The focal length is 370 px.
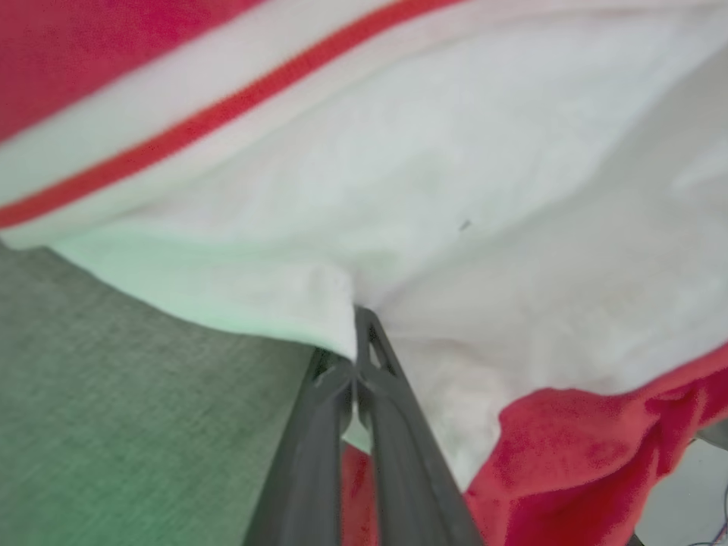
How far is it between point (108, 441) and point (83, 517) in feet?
0.064

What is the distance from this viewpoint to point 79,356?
8.4 cm

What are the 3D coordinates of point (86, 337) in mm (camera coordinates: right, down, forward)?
(-64, 15, 84)

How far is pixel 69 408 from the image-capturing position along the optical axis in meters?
0.084

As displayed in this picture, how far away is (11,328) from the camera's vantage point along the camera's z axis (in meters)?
0.076

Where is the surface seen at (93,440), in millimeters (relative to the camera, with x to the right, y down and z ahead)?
(-65, 41, 87)

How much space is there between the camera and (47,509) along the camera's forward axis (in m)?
0.083

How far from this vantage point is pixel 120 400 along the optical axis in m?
0.088

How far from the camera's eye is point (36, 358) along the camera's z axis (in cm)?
7.9

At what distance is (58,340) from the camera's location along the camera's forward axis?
0.081 meters

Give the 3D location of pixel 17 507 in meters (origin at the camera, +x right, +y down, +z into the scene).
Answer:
(-0.079, 0.054, 0.080)

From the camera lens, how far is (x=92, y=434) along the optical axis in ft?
0.286

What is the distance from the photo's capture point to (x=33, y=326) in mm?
78
